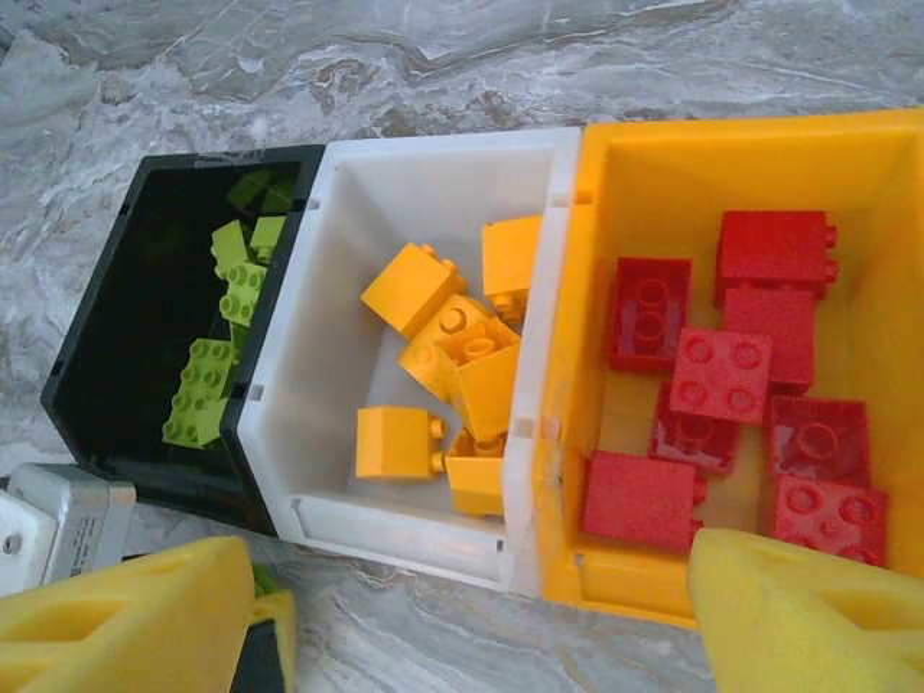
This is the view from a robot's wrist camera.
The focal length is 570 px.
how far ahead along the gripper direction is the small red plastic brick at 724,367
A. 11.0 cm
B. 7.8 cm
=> A.
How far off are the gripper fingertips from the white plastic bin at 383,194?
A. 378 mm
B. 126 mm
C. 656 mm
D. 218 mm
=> D.
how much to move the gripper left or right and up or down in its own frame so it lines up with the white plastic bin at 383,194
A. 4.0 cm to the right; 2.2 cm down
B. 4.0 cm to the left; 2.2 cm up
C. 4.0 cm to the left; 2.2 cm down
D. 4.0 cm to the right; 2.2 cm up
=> B.
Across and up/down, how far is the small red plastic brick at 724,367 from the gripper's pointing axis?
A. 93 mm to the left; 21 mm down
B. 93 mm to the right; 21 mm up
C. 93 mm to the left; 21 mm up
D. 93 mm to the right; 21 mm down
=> D.
